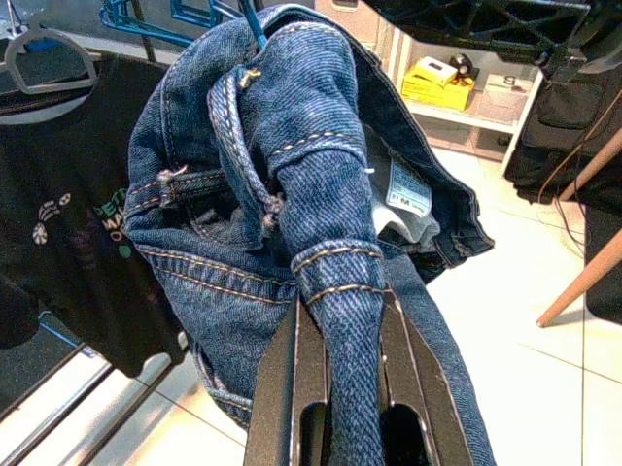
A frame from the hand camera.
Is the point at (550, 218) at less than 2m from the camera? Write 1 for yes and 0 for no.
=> 1
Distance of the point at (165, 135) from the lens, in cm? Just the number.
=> 14.3
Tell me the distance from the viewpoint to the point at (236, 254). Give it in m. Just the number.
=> 0.127
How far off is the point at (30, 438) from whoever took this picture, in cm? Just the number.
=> 80.5
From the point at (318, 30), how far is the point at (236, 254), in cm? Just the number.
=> 7.0
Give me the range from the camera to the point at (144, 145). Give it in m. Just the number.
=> 0.153
